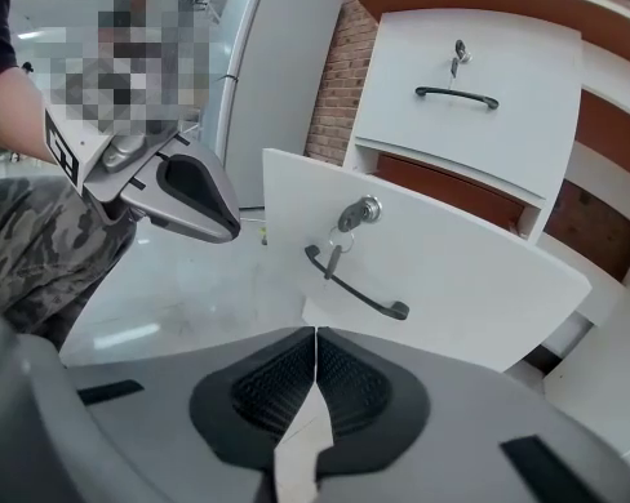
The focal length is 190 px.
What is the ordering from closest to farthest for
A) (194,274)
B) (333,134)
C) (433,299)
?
(433,299)
(194,274)
(333,134)

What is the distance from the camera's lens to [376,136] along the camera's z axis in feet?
0.922

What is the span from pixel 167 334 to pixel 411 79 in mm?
701

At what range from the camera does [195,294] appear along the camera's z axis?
1.693ft

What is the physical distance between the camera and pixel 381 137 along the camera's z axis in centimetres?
27.5

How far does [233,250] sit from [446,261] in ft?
2.479

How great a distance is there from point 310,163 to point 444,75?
0.249m

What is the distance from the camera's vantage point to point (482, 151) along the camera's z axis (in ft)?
0.601

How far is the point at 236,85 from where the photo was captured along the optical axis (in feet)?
2.249

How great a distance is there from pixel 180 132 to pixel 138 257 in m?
0.640

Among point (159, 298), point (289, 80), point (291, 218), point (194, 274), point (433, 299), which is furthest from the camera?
point (289, 80)

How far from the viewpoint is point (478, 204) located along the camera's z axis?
292mm

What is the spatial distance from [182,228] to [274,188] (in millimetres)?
115

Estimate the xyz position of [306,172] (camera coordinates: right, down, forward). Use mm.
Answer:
(-8, -75, 175)

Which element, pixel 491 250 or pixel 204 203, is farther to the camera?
pixel 204 203

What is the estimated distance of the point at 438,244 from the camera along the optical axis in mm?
114

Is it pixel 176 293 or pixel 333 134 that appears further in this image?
pixel 333 134

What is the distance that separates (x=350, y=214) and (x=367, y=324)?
11.4cm

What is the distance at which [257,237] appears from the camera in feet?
2.901

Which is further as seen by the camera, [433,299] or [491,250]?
[433,299]

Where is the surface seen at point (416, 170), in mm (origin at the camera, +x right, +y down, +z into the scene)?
(211, -164, 357)

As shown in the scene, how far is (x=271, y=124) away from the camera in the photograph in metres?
0.912

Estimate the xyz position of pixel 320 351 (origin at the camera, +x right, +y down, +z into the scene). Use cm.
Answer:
(0.3, 5.5, 10.3)
